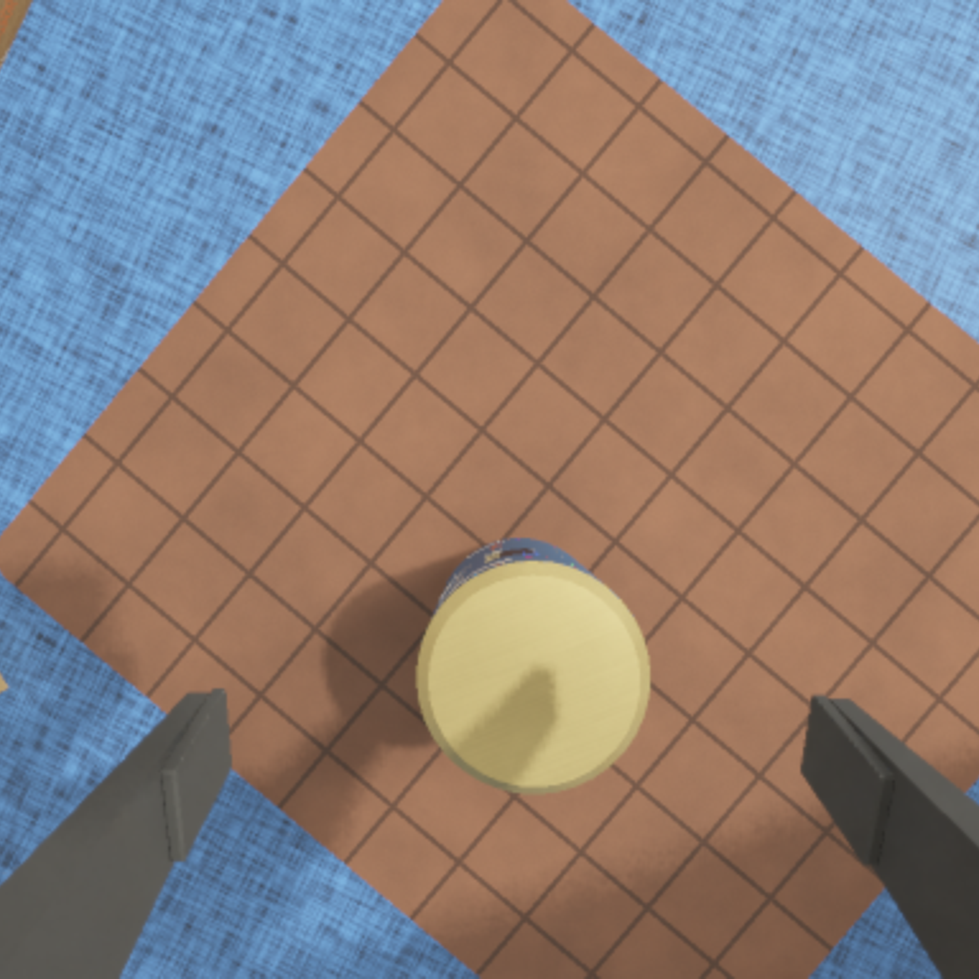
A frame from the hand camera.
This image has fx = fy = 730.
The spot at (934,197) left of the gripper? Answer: No.
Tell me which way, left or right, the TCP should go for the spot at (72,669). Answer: Left.
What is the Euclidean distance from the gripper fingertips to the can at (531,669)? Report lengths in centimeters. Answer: Roughly 9.3 cm.
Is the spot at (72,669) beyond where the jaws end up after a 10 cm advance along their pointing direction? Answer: Yes.
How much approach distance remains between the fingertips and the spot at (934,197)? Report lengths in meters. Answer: Roughly 0.239 m.
